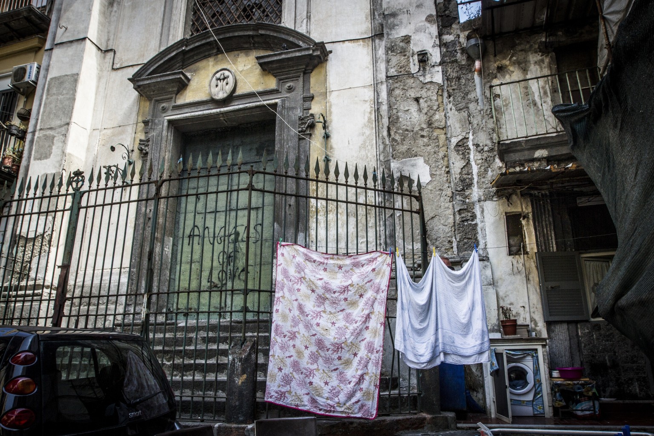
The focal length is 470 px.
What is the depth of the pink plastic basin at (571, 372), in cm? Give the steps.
Opposite edges: (556, 369), (583, 368)
Physical span ≈ 32.9 cm
Apparent span = √((583 - 556)² + (369 - 368)²) = 27 px
Depth = focal length · physical span / apparent span = 470 · 32.9 / 27 = 572.7 cm
